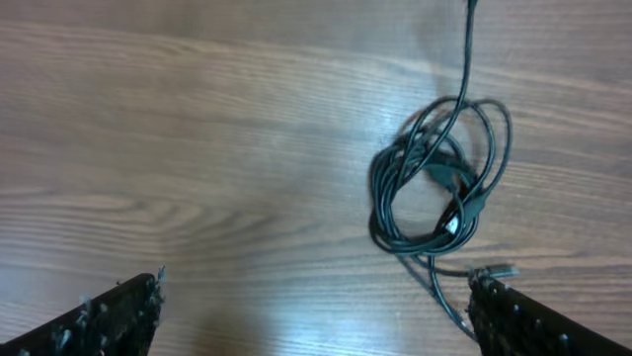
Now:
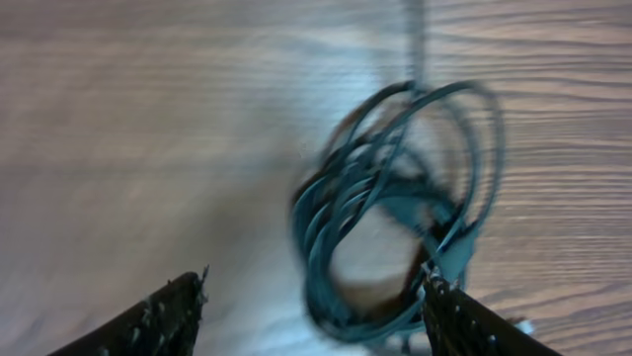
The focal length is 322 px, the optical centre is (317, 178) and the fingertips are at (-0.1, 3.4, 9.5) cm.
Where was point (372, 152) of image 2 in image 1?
[426, 137]
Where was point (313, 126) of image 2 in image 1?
[391, 117]
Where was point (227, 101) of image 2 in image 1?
[341, 95]
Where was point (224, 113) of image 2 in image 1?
[338, 102]
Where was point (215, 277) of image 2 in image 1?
[316, 203]
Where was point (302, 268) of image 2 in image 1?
[372, 205]
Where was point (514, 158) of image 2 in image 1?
[518, 155]
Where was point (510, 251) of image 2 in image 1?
[509, 217]
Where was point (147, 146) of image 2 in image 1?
[288, 115]
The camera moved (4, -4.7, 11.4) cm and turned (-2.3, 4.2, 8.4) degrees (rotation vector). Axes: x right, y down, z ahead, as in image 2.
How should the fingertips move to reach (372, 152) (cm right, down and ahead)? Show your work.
Same point in image 1: (426, 137)
Lens distortion: small
Corrected for the turn = (426, 137) rotated by (2.3, -4.2, -8.4) degrees = (393, 111)
Parallax in y = 111 − 152 = -41 px
Pixels from centre = 111 − 178 = -67 px
Depth = (focal length × move down − pixels from centre × move ahead) ÷ parallax = (322 × (-4.7) − (-67) × 11.4) ÷ (-41) = (-1513.4 − (-763.8)) ÷ (-41) = -749.6 ÷ (-41) = 18.3 cm
Right of the camera = (x − centre x) × depth ÷ focal length = (372 − 317) × 18.3 ÷ 322 = 3.1 cm
Down from the camera = (y − centre y) × depth ÷ focal length = (152 − 178) × 18.3 ÷ 322 = -1.5 cm
Offset = (right, down, depth) − fingertips = (3.1, -1.5, 18.3) − (-0.1, 3.4, 9.5) = (3.2, -4.9, 8.8) cm
Between the fingers? no
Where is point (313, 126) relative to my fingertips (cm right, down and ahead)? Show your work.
Same point in image 1: (391, 117)
Lens distortion: small
Corrected for the turn = (391, 117) rotated by (2.3, -4.2, -8.4) degrees = (357, 96)
Parallax in x = 357 − 313 = 44 px
Pixels from centre = 357 − 317 = 40 px
Depth = (focal length × move right − pixels from centre × move ahead) ÷ parallax = (322 × 4 − 40 × 11.4) ÷ 44 = (1288 − 456) ÷ 44 = 832 ÷ 44 = 18.9 cm
Right of the camera = (x − centre x) × depth ÷ focal length = (313 − 317) × 18.9 ÷ 322 = -0.2 cm
Down from the camera = (y − centre y) × depth ÷ focal length = (126 − 178) × 18.9 ÷ 322 = -3.1 cm
Offset = (right, down, depth) − fingertips = (-0.2, -3.1, 18.9) − (-0.1, 3.4, 9.5) = (-0.1, -6.5, 9.4) cm
Between the fingers? no
